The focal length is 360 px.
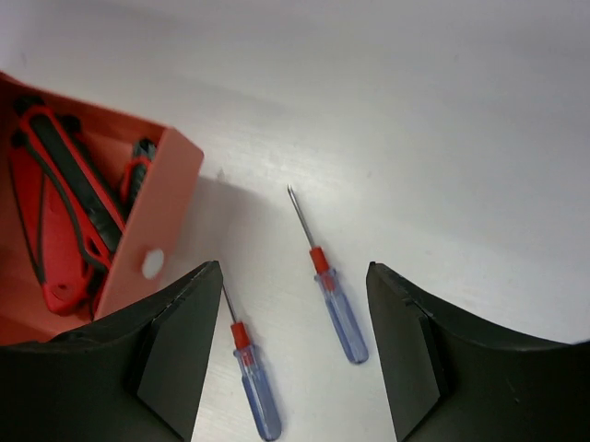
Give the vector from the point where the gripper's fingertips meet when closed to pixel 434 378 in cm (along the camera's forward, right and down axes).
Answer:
(-7.4, 3.0, 1.2)

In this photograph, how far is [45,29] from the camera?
421 millimetres

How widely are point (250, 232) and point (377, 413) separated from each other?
19.3 cm

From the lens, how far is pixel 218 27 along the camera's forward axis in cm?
37.6

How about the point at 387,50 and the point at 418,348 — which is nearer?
the point at 418,348

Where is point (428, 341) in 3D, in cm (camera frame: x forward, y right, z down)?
(7.9, 3.0, 2.7)

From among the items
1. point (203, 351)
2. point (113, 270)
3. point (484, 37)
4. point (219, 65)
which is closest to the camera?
point (203, 351)

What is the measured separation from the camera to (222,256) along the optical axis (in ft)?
1.14

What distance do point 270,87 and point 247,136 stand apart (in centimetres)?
5.3

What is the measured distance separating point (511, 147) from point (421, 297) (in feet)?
0.89

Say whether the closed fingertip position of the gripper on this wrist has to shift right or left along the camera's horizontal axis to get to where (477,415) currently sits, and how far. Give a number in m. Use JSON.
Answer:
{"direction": "right", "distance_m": 0.032}

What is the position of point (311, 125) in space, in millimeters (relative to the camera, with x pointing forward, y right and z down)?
(344, 18, -89)

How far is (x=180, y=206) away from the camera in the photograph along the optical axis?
0.28 m

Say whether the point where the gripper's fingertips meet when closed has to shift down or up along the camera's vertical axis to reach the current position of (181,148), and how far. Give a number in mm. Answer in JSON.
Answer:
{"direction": "up", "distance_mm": 71}

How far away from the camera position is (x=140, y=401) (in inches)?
2.96

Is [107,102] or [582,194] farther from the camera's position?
[107,102]

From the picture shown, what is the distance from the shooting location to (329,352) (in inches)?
12.51

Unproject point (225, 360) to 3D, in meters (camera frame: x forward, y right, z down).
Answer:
(0.335, -0.061, 0.131)

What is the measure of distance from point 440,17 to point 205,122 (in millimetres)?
244

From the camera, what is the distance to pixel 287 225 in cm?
33.8

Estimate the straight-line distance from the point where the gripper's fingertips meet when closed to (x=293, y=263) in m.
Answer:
0.18

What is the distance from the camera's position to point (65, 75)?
40.8 cm

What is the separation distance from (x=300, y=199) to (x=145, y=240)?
0.14 metres

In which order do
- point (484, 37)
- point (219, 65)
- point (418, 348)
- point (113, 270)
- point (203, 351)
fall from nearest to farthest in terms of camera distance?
point (418, 348) < point (203, 351) < point (113, 270) < point (484, 37) < point (219, 65)

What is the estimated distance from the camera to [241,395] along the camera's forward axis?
0.33 metres

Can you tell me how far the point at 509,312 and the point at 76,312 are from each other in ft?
1.13
